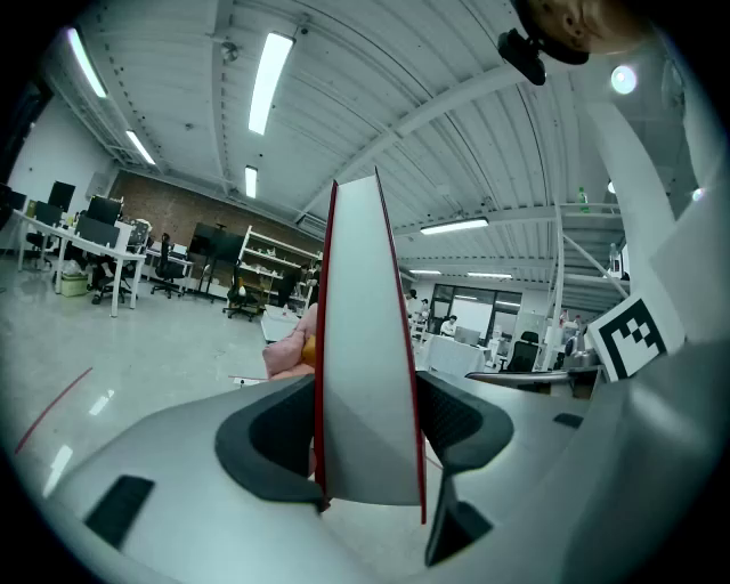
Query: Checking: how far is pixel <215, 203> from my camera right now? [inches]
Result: 131.1
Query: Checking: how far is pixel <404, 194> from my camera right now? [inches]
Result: 103.6
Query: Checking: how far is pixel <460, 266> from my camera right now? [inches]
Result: 176.7
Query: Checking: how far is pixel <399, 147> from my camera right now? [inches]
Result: 67.8
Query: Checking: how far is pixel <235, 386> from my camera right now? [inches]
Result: 46.4
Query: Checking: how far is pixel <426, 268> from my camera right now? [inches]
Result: 203.9
